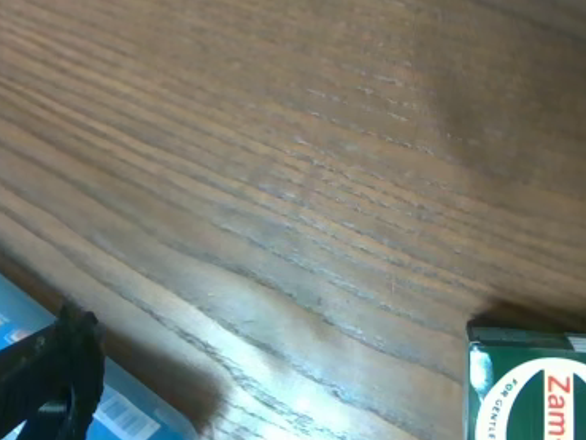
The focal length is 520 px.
How should I move — left/right, up/down — so the gripper aims at the dark green Zam-Buk box at pixel [542, 409]?
right: 0.065 meters; down: 0.081 meters

How far ahead, along the approach direction, is the dark green Zam-Buk box at pixel [542, 409] from the gripper fingers?
0.058 meters

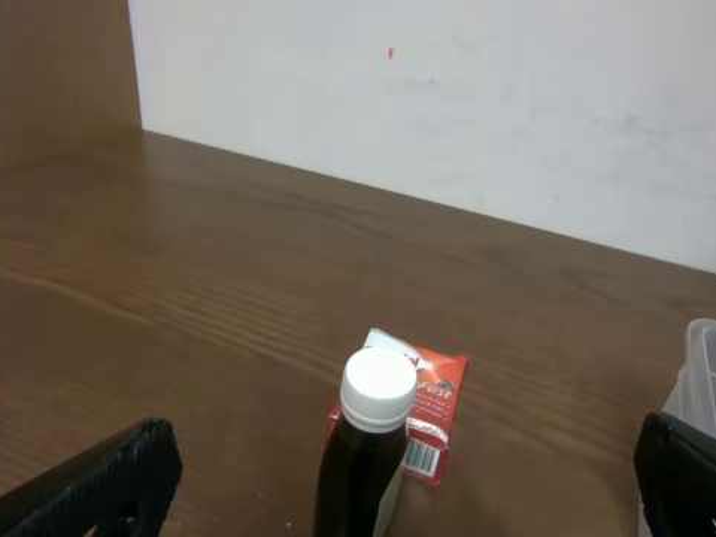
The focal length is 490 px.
How should I move — left/right, up/down — so the gripper aims at the dark bottle at pixel [360, 467]?
left: 0.014 meters; down: 0.086 meters

How far ahead, along the approach direction, is the dark bottle at pixel [360, 467] from the gripper fingers?
0.070 meters

